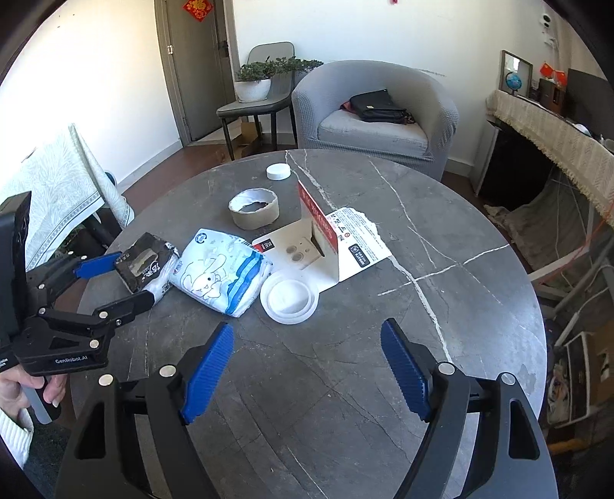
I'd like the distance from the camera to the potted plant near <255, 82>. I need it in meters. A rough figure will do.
Maybe 1.03 m.

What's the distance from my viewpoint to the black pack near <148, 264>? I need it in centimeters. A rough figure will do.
Close to 17 cm.

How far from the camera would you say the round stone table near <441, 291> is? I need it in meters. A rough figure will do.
Close to 0.16 m.

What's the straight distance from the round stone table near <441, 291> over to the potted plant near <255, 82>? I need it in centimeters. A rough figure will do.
About 140 cm.

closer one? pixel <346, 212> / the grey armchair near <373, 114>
Pixel <346, 212> is the nearer one.

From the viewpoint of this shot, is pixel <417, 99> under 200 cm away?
Yes

